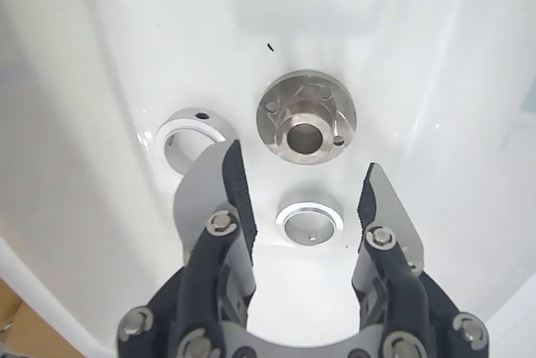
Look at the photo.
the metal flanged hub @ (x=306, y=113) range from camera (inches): 5.2
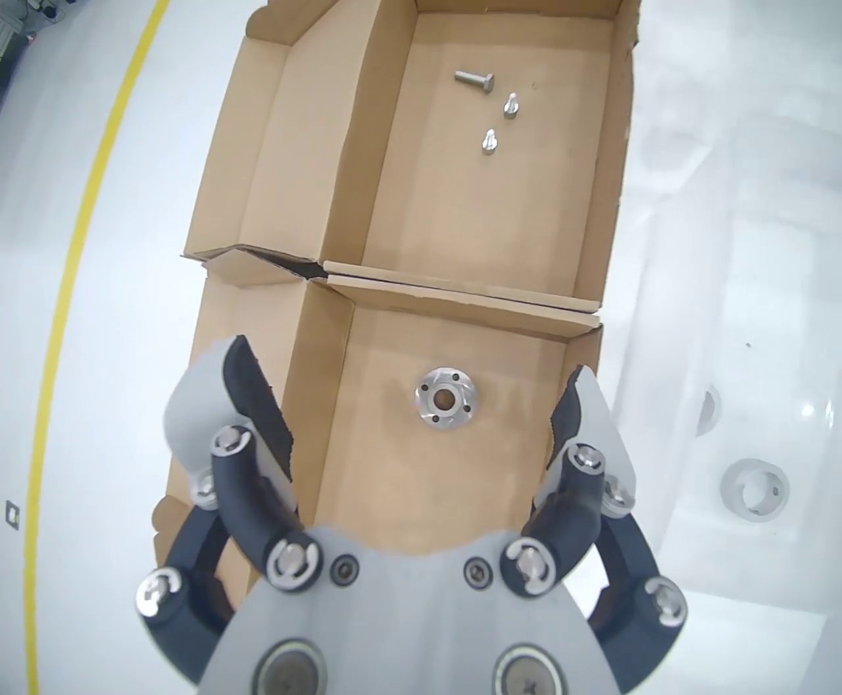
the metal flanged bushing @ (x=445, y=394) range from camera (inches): 11.1
